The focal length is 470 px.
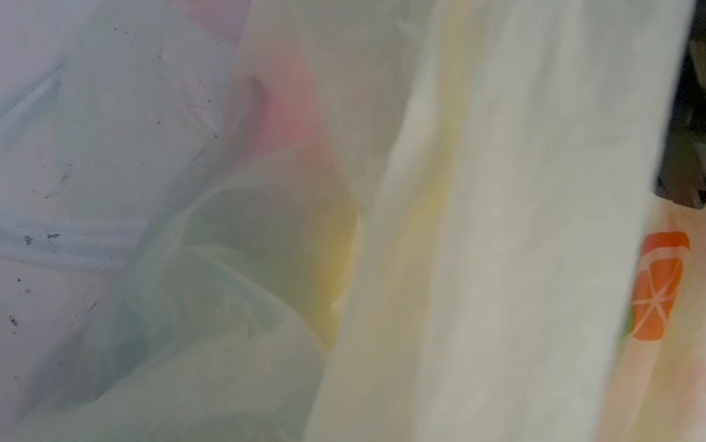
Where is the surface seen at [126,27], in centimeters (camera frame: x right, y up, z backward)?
(-9.9, 7.7, -20.2)

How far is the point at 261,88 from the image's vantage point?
20.9cm

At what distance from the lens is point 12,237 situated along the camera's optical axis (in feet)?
0.575

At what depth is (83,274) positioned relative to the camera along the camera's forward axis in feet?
0.592

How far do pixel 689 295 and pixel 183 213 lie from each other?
0.179 m

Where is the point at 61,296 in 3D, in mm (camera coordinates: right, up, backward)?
(-115, -28, -177)

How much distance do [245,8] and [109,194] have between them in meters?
0.099

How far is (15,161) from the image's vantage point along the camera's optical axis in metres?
0.180

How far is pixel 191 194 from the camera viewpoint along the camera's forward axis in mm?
193

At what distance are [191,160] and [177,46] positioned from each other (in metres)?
0.049

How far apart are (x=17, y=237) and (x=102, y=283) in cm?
3.6

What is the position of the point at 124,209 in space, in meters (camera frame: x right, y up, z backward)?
(-0.095, 0.004, -0.189)

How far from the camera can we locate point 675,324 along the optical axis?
158 millimetres

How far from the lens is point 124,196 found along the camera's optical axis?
189 millimetres

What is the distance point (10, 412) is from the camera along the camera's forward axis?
0.165 meters

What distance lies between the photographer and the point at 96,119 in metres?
0.192
